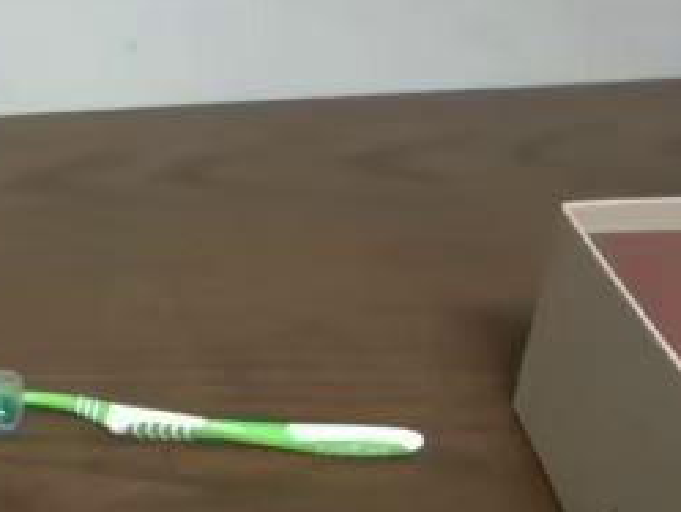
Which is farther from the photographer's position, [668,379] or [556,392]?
[556,392]

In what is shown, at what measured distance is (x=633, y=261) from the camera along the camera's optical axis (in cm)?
34.5

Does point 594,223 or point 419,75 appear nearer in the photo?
point 594,223

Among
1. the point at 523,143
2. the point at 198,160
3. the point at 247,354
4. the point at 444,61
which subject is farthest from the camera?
the point at 444,61

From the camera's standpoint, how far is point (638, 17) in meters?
0.65

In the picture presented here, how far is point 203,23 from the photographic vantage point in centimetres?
57.1

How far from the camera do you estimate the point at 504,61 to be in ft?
2.12

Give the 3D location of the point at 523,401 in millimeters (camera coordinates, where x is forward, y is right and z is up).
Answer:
(369, 68, -57)

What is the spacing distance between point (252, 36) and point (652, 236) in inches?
12.83

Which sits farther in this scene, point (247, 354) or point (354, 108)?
point (354, 108)

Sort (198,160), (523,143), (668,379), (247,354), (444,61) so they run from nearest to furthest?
(668,379) < (247,354) < (198,160) < (523,143) < (444,61)

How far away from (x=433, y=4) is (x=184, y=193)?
8.77 inches

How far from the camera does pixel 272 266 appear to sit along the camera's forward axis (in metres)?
0.44

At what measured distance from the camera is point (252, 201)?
0.50 metres

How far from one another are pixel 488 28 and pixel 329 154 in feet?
0.52

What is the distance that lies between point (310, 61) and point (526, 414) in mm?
319

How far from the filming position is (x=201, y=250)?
450 mm

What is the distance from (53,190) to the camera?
1.604 feet

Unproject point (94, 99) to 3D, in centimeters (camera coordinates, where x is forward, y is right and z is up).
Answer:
(57.9, -16.5, 10.5)

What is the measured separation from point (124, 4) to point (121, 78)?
5.0 centimetres

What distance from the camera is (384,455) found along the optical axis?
343 millimetres

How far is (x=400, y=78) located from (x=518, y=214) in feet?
0.55

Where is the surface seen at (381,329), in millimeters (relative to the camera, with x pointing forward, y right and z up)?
(409, 16, -33)
